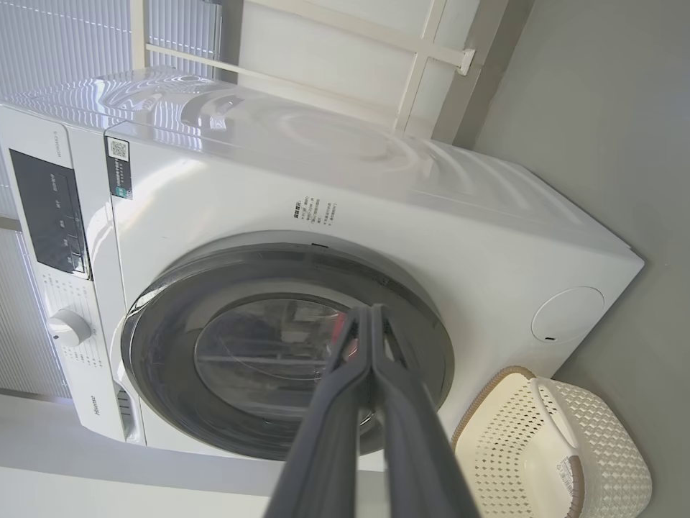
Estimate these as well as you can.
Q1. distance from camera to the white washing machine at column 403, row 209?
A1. 14.7 inches

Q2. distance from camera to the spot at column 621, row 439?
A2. 15.0 inches

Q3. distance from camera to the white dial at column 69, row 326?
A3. 18.7 inches

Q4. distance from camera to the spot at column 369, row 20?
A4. 35.4 inches

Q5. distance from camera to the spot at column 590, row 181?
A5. 22.0 inches

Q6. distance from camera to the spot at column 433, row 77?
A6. 38.5 inches

